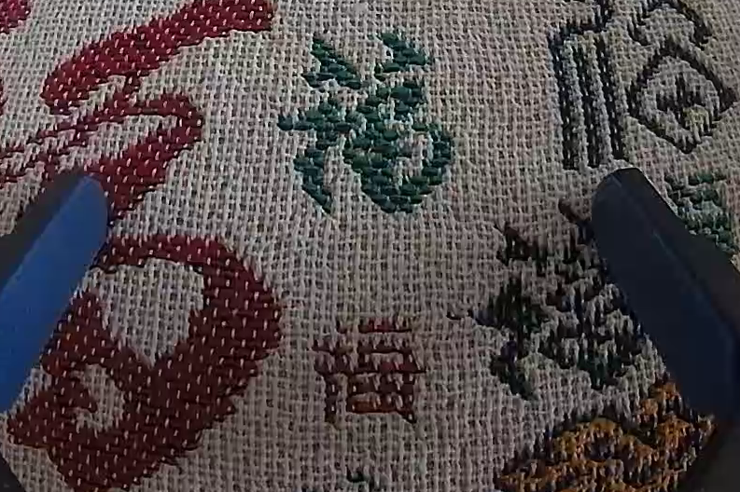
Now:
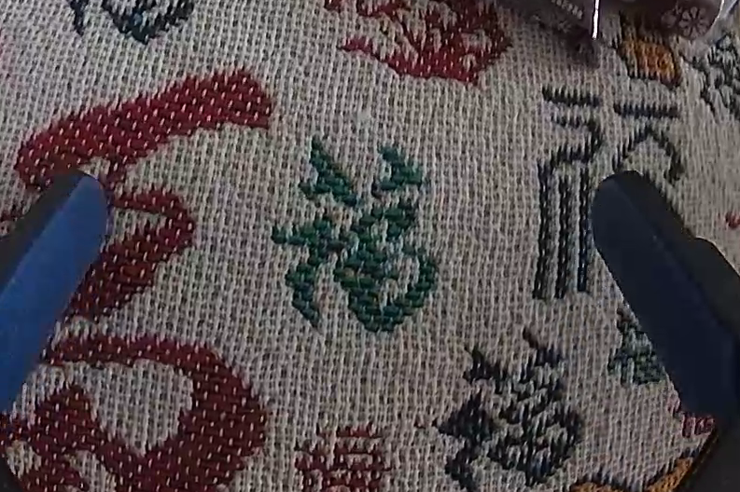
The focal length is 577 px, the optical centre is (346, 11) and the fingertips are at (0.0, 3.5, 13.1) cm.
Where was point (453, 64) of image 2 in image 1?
out of view
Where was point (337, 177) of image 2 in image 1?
[339, 64]
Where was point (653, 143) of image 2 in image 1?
[670, 9]
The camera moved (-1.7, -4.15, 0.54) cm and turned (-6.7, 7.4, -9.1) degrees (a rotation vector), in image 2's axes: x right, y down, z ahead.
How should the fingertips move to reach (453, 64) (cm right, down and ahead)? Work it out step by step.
Same point in image 1: out of view, so can't triangulate
Depth by eye ≈ 14.3 cm
Right of the camera = (x - centre x) × depth / focal length = (453 - 346) × 14.3 / 577 = 2.7 cm
Down from the camera = (y - centre y) × depth / focal length = (64 - 11) × 14.3 / 577 = 1.3 cm
Offset = (right, down, depth) - fingertips = (2.7, 1.3, 14.3) - (0.0, 3.5, 13.1) = (2.7, -2.2, 1.2) cm
Between the fingers? no
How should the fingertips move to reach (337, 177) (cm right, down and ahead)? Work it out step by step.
Same point in image 1: (339, 64)
Lens distortion: small
Without the rotation = (339, 64) rotated by (6.7, -7.4, 9.1) degrees = (261, -11)
Shift in y = -11 - 177 = -188 px
Pixels from centre = -11 - 11 = -22 px
Depth = (focal length × move down - pixels from centre × move ahead) / shift = (577 × (-4.15) - (-22) × 0.54) / (-188) = (-2394.55 - (-11.88)) / (-188) = -2382.67 / (-188) = 12.7 cm
Right of the camera = (x - centre x) × depth / focal length = (337 - 346) × 12.7 / 577 = -0.2 cm
Down from the camera = (y - centre y) × depth / focal length = (177 - 11) × 12.7 / 577 = 3.7 cm
Offset = (right, down, depth) - fingertips = (-0.2, 3.7, 12.7) - (0.0, 3.5, 13.1) = (-0.2, 0.2, -0.4) cm
Between the fingers? yes
